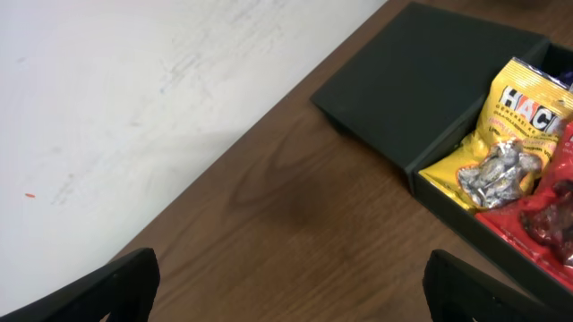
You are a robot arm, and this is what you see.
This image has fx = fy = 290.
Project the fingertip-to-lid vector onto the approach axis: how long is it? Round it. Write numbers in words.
Twenty-eight centimetres.
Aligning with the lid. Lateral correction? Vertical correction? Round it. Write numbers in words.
Fifteen centimetres right, one centimetre up.
